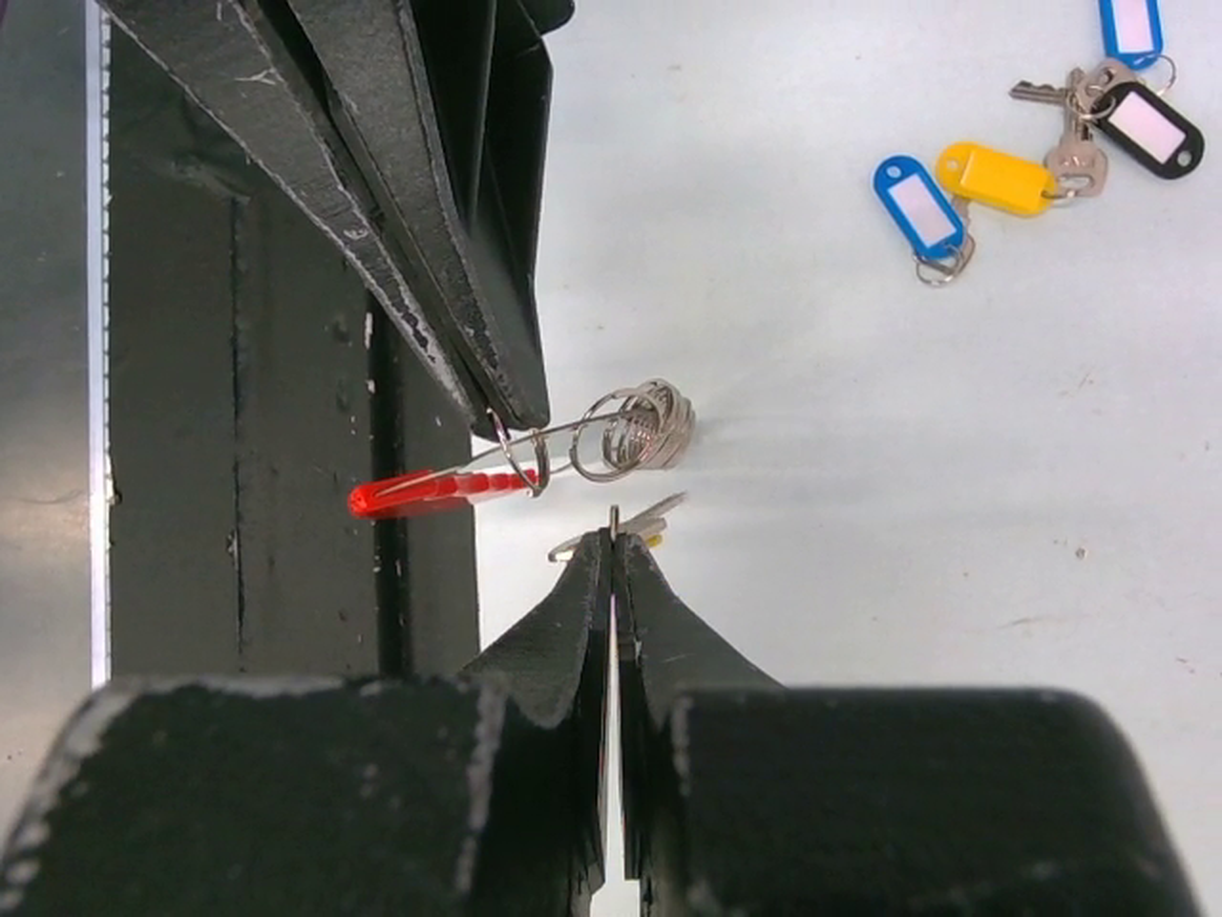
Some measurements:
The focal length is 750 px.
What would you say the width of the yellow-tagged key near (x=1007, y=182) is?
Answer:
Around 0.022 meters
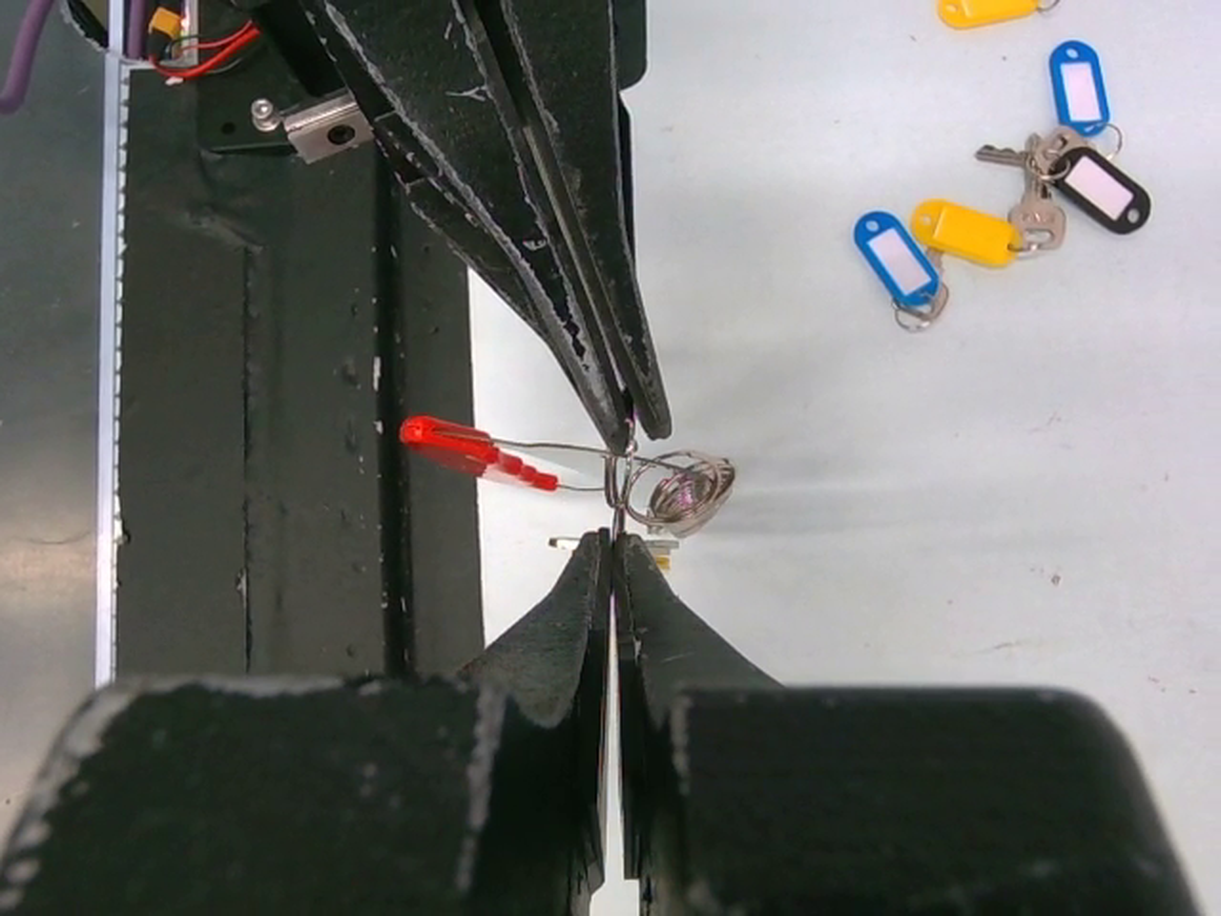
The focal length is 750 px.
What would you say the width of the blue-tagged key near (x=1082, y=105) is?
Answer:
Around 0.022 meters
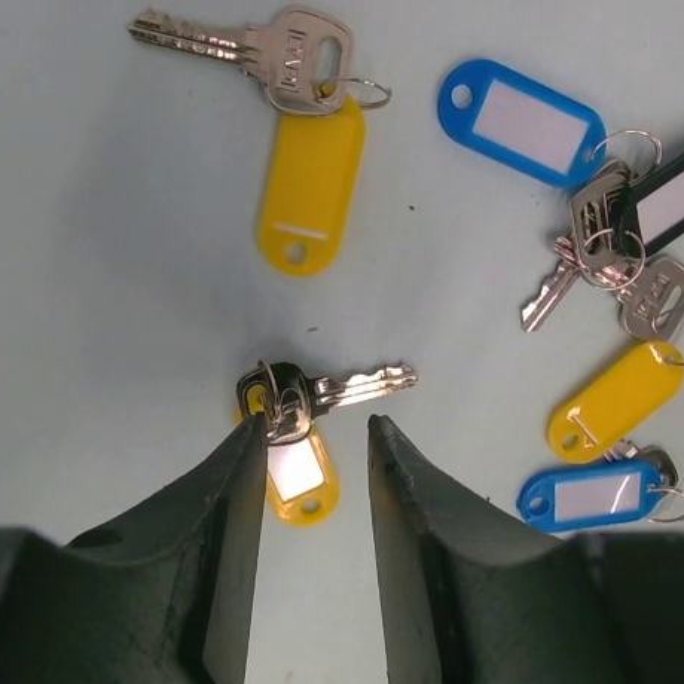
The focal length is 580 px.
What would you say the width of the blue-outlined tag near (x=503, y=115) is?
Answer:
Around 0.022 meters
